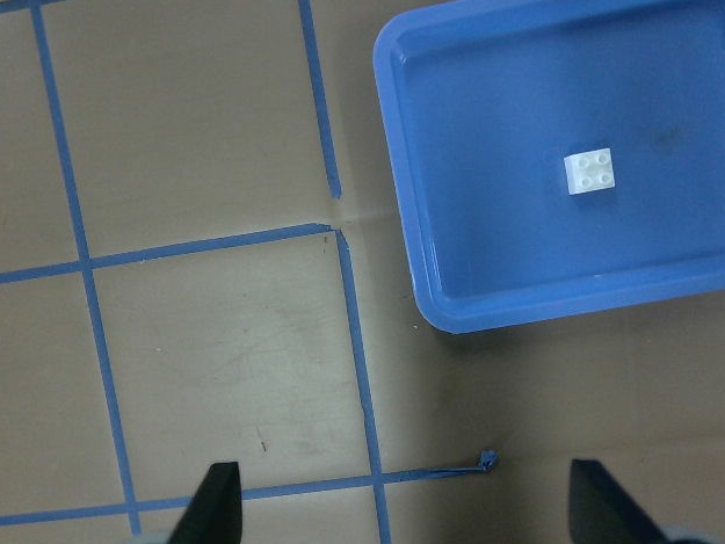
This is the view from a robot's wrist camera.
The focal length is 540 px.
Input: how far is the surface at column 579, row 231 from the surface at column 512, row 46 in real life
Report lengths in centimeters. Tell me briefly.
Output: Roughly 16.9 cm.
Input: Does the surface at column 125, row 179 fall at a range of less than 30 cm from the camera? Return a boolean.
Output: false
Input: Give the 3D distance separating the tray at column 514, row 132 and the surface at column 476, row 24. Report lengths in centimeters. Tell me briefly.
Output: Roughly 9.4 cm.
